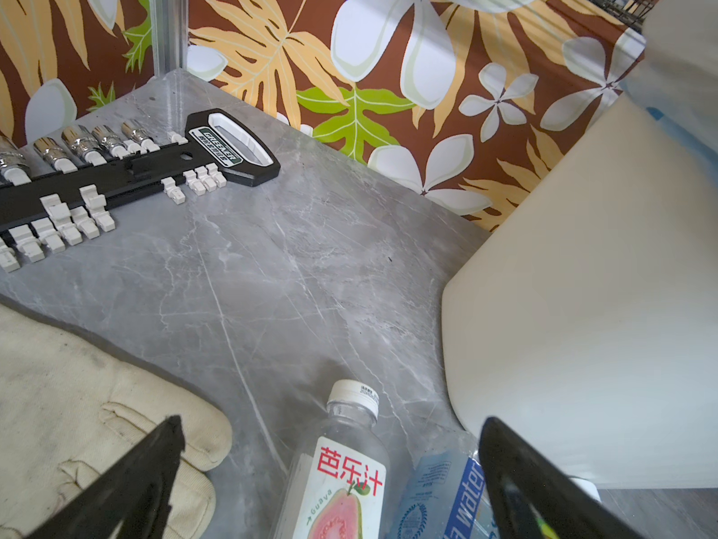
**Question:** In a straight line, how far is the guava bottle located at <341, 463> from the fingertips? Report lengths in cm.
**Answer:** Approximately 12.2 centimetres

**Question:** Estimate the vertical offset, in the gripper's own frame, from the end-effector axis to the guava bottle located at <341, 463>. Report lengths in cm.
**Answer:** 10.7 centimetres down

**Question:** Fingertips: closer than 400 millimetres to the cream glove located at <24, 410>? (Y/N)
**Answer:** Y

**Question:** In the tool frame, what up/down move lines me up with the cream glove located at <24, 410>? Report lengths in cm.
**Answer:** 6.3 centimetres down

